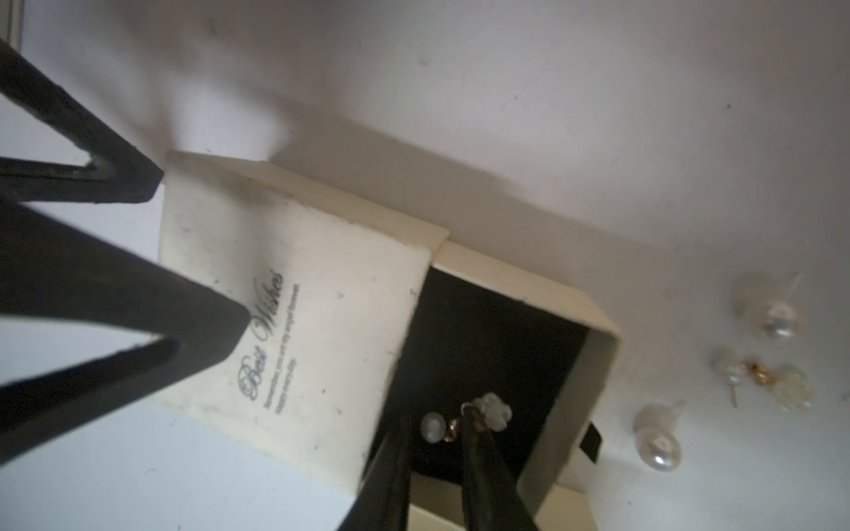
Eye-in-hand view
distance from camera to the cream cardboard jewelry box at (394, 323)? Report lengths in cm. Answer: 7.7
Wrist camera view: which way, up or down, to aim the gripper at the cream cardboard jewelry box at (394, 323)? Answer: up
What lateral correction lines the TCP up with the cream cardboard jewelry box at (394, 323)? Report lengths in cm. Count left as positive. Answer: 0.9
